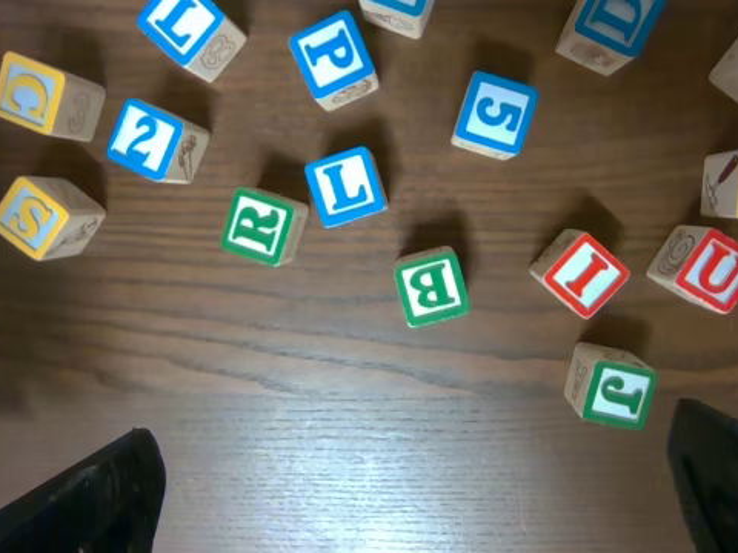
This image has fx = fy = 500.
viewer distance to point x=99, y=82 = 26.2 centimeters
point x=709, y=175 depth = 23.3 centimeters
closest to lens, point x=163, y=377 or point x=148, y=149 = Point x=148, y=149
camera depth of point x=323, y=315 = 26.8 centimeters
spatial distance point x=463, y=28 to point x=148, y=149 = 16.0 centimeters
